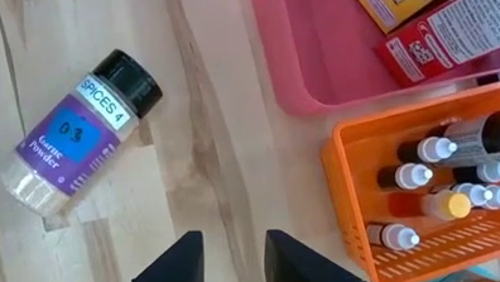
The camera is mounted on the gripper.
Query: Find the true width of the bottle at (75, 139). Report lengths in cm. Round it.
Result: Roughly 4 centimeters
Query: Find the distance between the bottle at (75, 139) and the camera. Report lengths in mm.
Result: Roughly 247 millimeters
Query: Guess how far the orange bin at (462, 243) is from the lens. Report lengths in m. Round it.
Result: Roughly 0.29 meters
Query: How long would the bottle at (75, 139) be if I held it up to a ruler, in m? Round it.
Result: Roughly 0.11 meters
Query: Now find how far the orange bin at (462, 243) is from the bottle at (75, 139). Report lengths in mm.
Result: Roughly 276 millimeters
